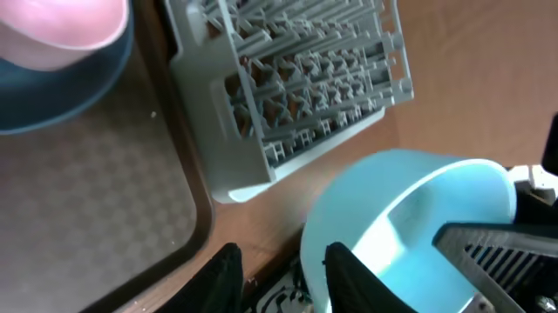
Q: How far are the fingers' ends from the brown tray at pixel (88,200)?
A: Approximately 0.216 m.
